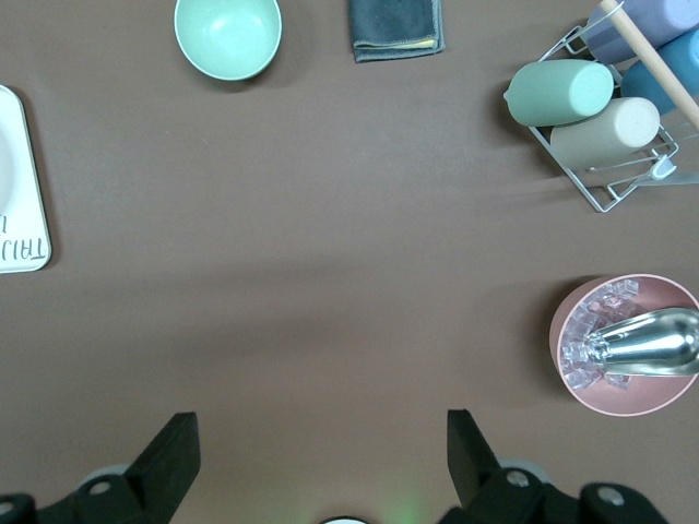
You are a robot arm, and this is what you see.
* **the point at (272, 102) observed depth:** 59 centimetres
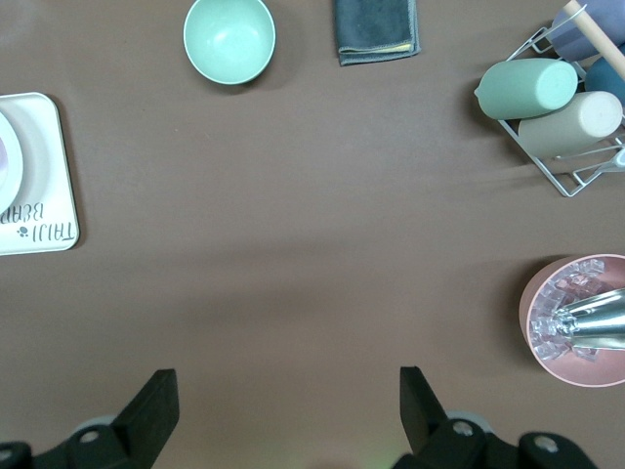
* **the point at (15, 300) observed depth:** 69 centimetres
